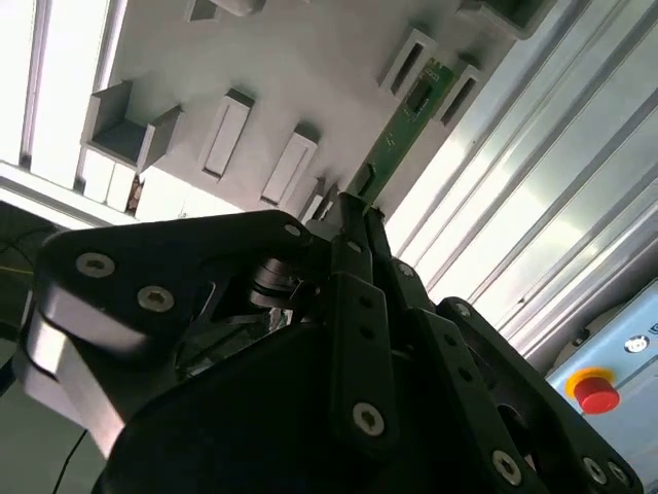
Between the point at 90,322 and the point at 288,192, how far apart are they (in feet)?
0.73

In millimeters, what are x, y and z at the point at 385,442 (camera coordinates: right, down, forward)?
(9, 30, 62)

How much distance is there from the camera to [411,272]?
129 mm

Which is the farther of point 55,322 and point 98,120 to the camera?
point 98,120

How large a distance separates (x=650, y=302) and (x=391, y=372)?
308mm

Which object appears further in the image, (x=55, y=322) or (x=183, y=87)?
(x=183, y=87)

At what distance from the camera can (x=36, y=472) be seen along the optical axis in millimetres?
1327

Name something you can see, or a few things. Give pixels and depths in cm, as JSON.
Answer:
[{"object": "grey moulded holder", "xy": [309, 62], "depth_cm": 24.6}]

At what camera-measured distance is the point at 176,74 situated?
0.25 metres

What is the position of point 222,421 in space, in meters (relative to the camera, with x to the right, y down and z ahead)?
(-0.016, 0.026, 0.060)

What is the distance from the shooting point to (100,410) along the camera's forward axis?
0.07 meters

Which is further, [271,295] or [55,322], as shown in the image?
[271,295]

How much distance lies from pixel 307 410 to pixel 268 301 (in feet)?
0.15

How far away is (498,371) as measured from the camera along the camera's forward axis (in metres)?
0.10

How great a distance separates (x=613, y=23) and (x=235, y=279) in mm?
267

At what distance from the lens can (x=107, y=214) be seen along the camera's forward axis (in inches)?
12.40

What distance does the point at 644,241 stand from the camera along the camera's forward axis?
0.31 meters

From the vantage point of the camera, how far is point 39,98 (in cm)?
27.2
